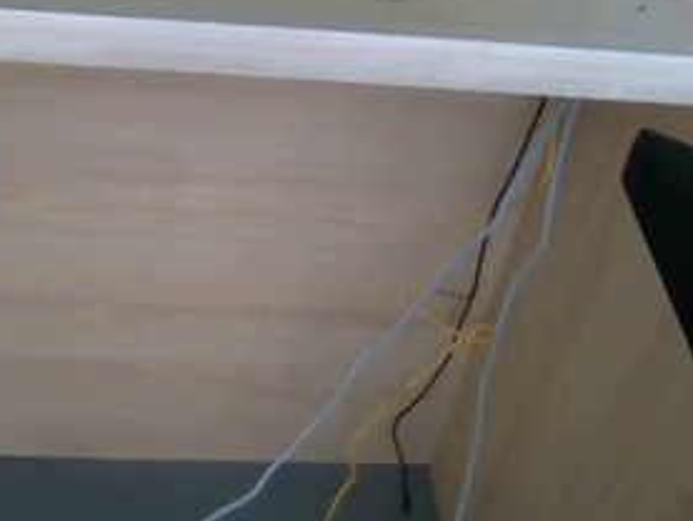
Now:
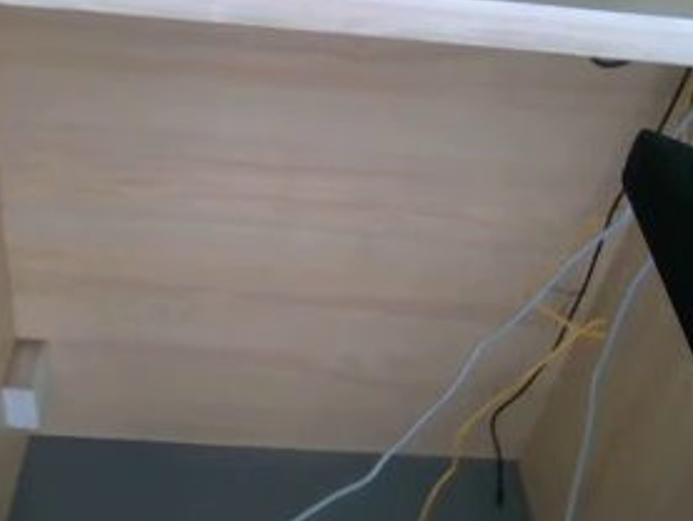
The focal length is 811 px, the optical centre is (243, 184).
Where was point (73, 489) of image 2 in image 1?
out of view
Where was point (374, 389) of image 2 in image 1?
[272, 397]
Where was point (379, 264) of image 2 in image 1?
[261, 271]
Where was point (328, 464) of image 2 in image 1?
[224, 474]
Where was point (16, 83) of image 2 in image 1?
out of view
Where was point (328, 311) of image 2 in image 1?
[216, 320]
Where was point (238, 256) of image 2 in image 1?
[116, 266]
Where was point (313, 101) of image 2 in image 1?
[172, 107]
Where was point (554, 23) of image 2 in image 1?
[190, 35]
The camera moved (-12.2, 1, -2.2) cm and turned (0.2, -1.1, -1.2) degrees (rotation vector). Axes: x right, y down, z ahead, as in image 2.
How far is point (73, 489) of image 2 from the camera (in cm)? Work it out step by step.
Same point in image 1: out of view, so can't triangulate
Depth ≈ 106.9 cm
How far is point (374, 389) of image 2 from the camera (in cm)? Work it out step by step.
Same point in image 1: (272, 397)
Lens distortion: small
Without the rotation = (272, 397) rotated by (-0.2, 1.1, 1.2) degrees = (283, 401)
Shift in x = 283 - 374 = -91 px
Pixels from centre = 283 - 243 = 40 px
Depth = (focal length * move right - pixels from centre * move ahead) / shift = (811 * (-12.2) - 40 * (-2.2)) / (-91) = (-9894.2 - (-88)) / (-91) = -9806.2 / (-91) = 107.8 cm
